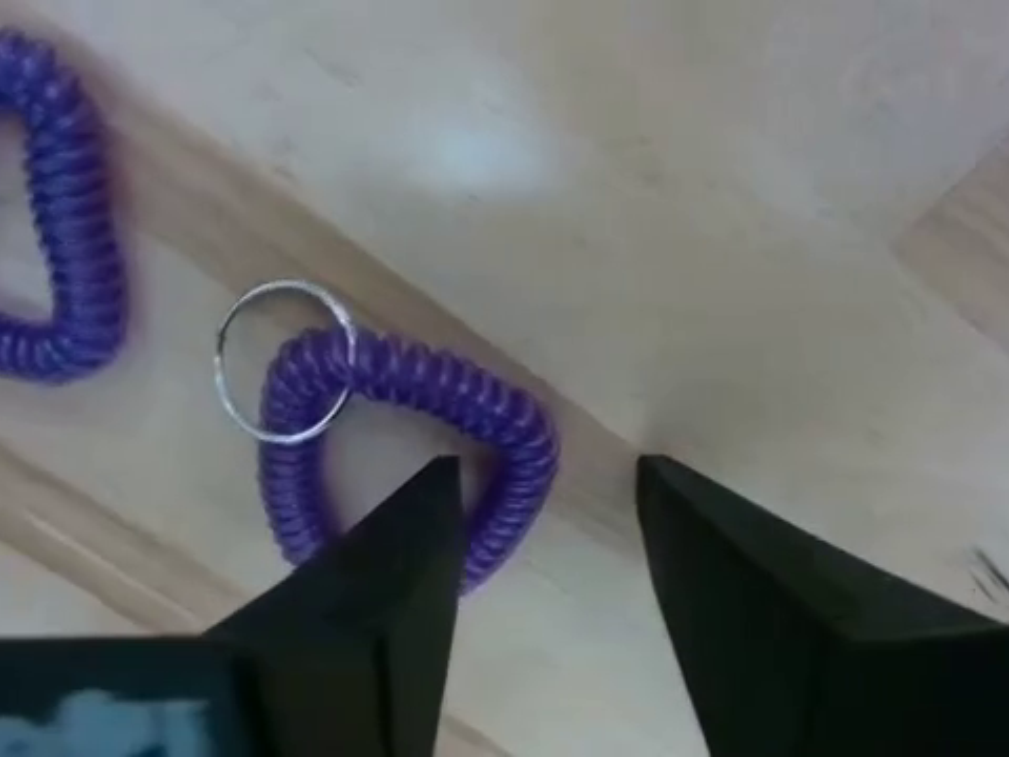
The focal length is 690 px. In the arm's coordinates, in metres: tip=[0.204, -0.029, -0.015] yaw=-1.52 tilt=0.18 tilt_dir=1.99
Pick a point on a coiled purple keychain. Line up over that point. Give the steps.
Coiled purple keychain: at (339, 360)
Going straight down, the gripper lands at: (566, 495)
Error right in the picture ≈ -0.033 m
Error up in the picture ≈ 0.023 m
Picture right, in the arm's axes = (cos(yaw), sin(yaw)) = (cos(-1.52), sin(-1.52)) = (0.051, -0.999)
Picture up, in the arm's axes = (-sin(yaw), cos(yaw)) = (0.999, 0.051)
Move = error right × picture right + error up × picture up = -0.033 × (0.051, -0.999) + 0.023 × (0.999, 0.051) = (0.021, 0.034) m
Target = tip + move = (0.204, -0.029) + (0.021, 0.034) = (0.225, 0.005) m
Length of the move = √(0.021² + 0.034²) = 0.040 m
Lined up before the move (within 0.02 m)? 0.040 ≥ 0.02, so no
